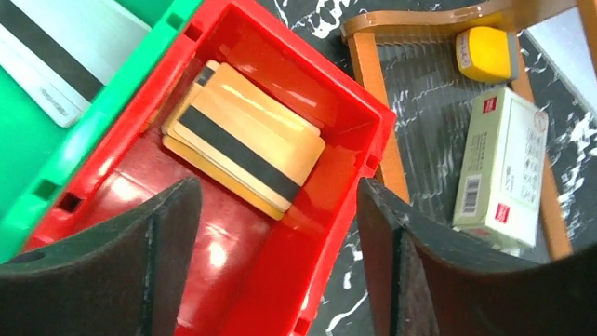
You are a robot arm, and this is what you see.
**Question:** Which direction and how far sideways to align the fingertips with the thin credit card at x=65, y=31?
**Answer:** left 12.0 cm

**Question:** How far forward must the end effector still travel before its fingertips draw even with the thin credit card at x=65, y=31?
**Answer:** ~10.8 cm

